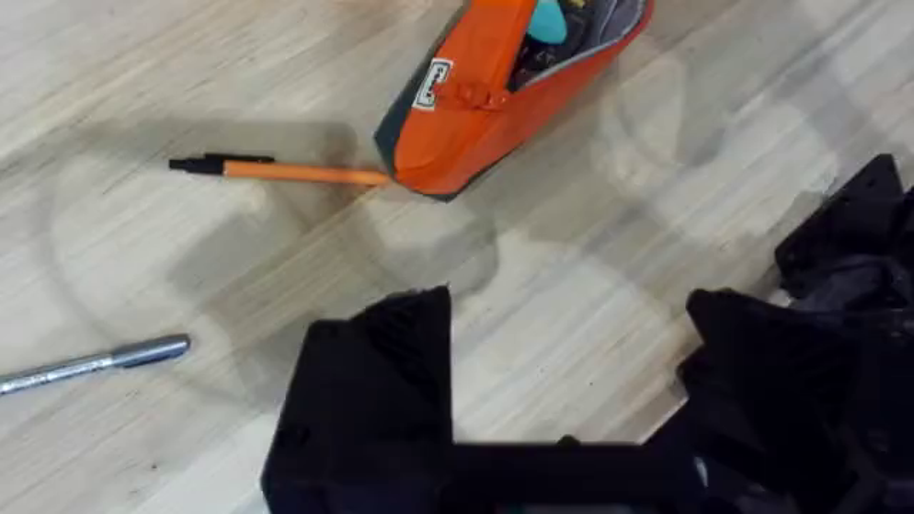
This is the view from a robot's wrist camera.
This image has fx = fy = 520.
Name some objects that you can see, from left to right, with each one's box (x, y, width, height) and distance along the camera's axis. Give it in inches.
silver marker pen: [0, 334, 191, 61]; 13.5 in
orange pen: [169, 153, 221, 33]; 13.9 in
orange pencil case: [376, 0, 277, 200]; 12.7 in

